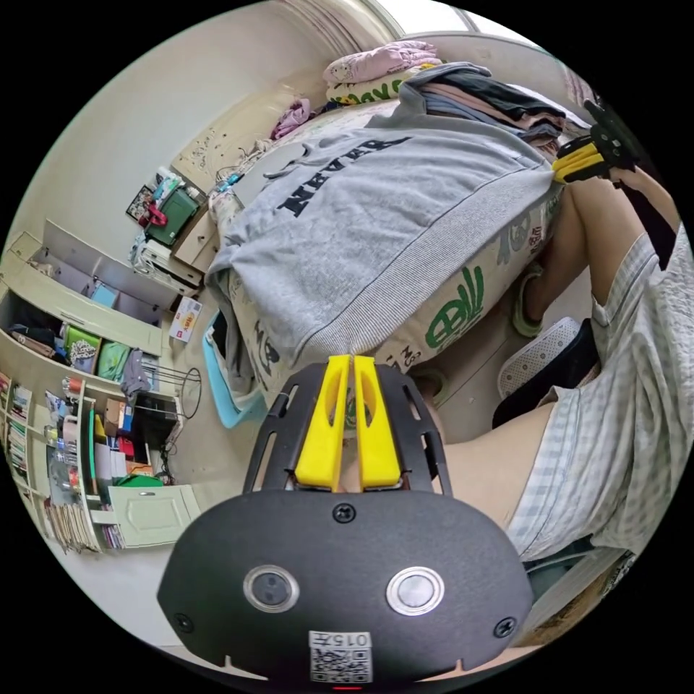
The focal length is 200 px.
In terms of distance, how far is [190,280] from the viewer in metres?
1.719

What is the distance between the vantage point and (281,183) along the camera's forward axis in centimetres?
53.1

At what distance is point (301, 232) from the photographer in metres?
0.355

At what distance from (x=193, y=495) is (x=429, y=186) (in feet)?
7.447

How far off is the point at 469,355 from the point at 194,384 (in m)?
2.002

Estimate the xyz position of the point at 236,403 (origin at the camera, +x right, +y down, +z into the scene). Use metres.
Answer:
(-0.462, 0.205, 0.738)

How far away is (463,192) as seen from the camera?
0.229 m

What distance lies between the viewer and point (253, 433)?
1.015 m

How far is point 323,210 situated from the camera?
0.352m

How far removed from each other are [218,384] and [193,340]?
1.323 metres

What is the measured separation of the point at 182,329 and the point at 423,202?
230.9cm

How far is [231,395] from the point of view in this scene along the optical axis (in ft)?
2.522

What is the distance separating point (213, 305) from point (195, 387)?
79.9cm

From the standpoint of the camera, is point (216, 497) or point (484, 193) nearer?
point (484, 193)

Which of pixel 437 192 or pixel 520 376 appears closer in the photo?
pixel 437 192

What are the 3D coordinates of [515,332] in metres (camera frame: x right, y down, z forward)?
(0.637, -0.079, 0.620)

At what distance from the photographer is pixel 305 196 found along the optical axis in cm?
41.6

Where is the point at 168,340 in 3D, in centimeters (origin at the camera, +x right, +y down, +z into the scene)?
(-227.2, -15.0, 193.1)

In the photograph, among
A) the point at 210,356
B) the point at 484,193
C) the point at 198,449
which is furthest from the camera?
the point at 198,449

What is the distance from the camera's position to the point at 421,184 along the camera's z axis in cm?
26.4

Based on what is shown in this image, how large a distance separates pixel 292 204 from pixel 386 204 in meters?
0.294

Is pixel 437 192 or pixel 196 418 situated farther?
pixel 196 418

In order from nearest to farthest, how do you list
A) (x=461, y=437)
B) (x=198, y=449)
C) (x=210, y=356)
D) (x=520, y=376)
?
(x=520, y=376), (x=461, y=437), (x=210, y=356), (x=198, y=449)
